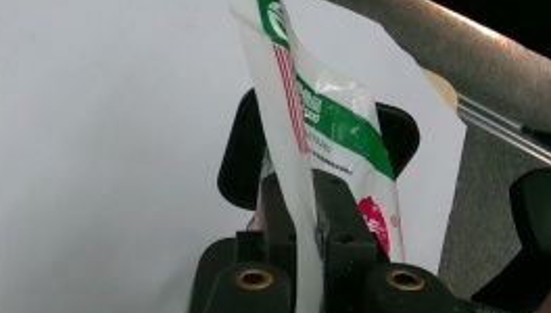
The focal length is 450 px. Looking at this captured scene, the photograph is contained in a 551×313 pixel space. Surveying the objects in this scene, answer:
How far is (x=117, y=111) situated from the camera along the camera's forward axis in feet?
1.072

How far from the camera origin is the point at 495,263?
113.6 centimetres

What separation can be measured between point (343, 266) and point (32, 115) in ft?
0.967

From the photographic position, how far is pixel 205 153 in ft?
1.079

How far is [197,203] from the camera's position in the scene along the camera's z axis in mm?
308

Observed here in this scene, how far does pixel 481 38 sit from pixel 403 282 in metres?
1.654

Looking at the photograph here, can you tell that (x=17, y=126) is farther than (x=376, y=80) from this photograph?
No

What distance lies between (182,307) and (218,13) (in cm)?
25.1

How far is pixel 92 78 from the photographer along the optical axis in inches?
13.18

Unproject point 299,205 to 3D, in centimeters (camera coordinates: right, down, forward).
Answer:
(0.5, 0.9, 8.7)

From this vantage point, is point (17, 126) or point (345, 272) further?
point (17, 126)

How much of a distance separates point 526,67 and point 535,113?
0.188 meters

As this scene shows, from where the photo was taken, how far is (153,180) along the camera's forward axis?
308mm

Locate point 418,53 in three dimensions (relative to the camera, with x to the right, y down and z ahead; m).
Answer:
(0.436, -0.315, 1.417)

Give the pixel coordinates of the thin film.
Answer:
(303, 136)

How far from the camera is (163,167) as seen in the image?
31.5 centimetres

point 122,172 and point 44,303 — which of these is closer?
point 44,303

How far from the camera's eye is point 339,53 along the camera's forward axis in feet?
1.348
